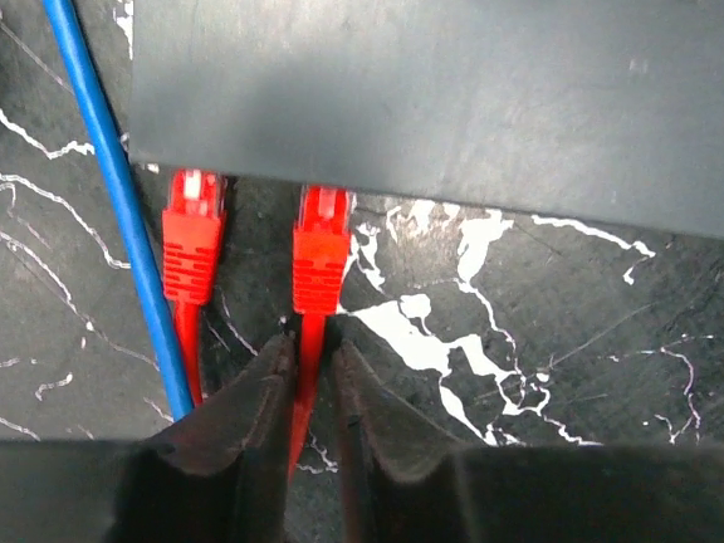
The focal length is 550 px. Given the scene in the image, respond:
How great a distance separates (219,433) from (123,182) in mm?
76

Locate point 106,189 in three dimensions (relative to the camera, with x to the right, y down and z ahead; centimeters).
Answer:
(-6.4, -2.1, 13.1)

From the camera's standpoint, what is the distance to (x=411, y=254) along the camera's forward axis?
14.4 centimetres

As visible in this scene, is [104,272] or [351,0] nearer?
[351,0]

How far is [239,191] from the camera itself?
0.135 metres

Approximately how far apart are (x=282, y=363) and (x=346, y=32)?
70mm

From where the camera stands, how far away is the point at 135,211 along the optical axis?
13.0cm

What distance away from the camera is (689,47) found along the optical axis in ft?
0.359

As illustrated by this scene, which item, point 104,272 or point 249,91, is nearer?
point 249,91

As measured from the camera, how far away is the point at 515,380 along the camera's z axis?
0.159 m

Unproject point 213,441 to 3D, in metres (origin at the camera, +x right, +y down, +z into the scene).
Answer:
(-0.022, 0.025, 0.077)

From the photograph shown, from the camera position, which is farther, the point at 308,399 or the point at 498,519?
the point at 308,399

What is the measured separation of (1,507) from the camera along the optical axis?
30 mm

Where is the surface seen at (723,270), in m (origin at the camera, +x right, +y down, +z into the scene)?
(0.097, 0.000, 0.154)

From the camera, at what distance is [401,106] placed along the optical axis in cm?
10.7

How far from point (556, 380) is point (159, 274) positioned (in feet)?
0.375

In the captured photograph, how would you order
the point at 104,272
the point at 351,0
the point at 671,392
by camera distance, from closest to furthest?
the point at 351,0 < the point at 104,272 < the point at 671,392

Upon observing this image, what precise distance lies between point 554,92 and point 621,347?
8.2 centimetres

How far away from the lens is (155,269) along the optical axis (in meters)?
0.135

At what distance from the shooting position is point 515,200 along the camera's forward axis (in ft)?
0.377

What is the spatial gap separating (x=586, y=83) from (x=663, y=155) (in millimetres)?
22

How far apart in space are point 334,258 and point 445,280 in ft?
0.123

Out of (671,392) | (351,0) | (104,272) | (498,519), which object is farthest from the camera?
(671,392)
